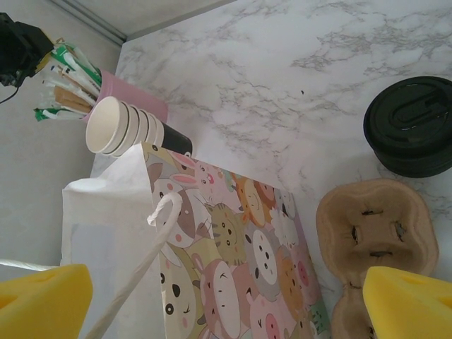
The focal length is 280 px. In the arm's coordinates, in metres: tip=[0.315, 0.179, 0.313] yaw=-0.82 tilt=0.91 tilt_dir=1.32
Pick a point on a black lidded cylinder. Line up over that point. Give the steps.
Black lidded cylinder: pixel (413, 128)
Going straight down, the gripper lands at: (372, 264)
Error right in the image: about 0.066 m
Error up in the image: about 0.123 m
Image right, in the arm's axes = (cos(yaw), sin(yaw)) = (cos(-0.82), sin(-0.82)) = (0.682, -0.731)
Image up, in the arm's axes = (-sin(yaw), cos(yaw)) = (0.731, 0.682)
Move = error right * image right + error up * image up = 0.066 * (0.682, -0.731) + 0.123 * (0.731, 0.682) = (0.135, 0.036) m
Goal = tip + move = (0.315, 0.179) + (0.135, 0.036) = (0.450, 0.215) m
Distance to move = sqrt(0.135^2 + 0.036^2) = 0.140 m
Lined up already (within 0.02 m)? 0.140 >= 0.02, so no
